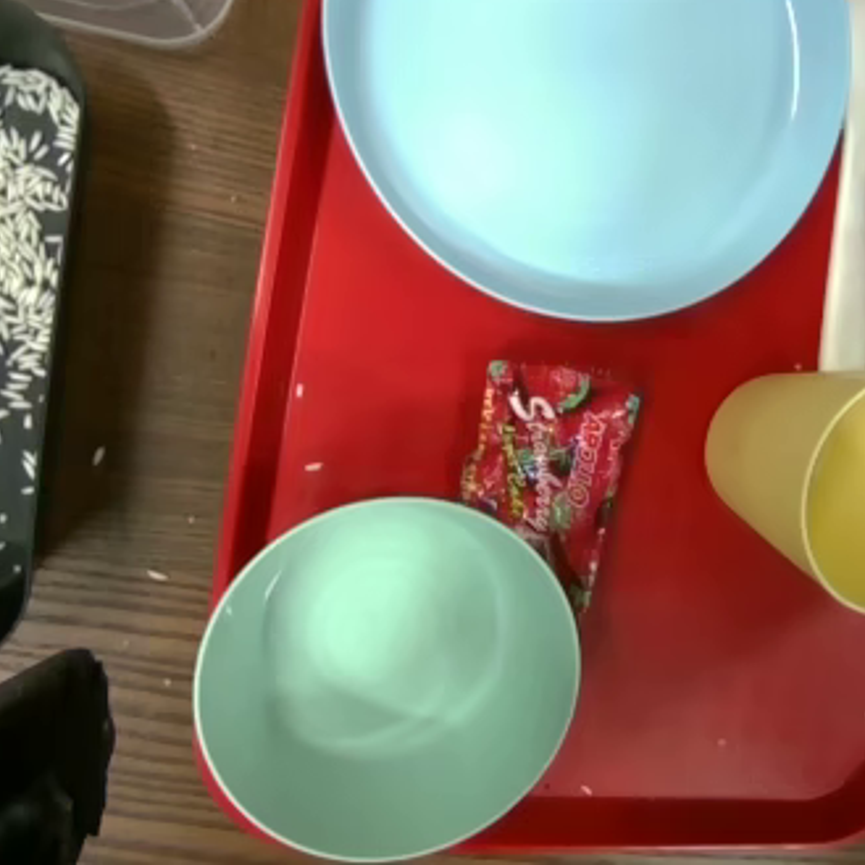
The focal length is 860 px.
To reach the bowl at pixel (390, 653), the hand has to go left.
Counting only the direction the gripper points, the bowl at pixel (390, 653) is ahead of the jaw tips by 16.5 cm.
